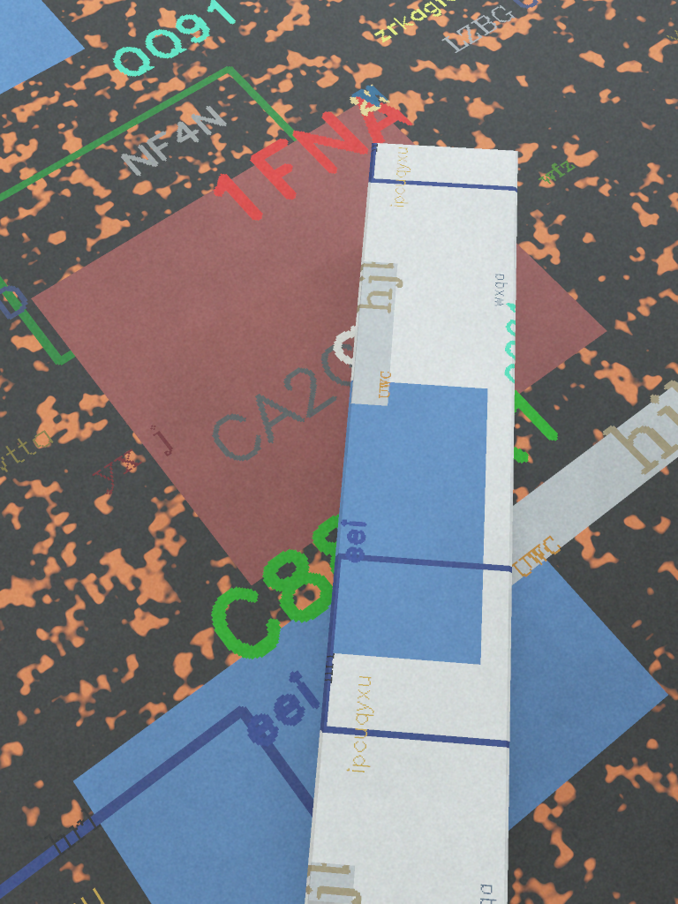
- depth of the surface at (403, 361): 280 millimetres
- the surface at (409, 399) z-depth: 275 millimetres
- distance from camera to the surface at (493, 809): 232 millimetres
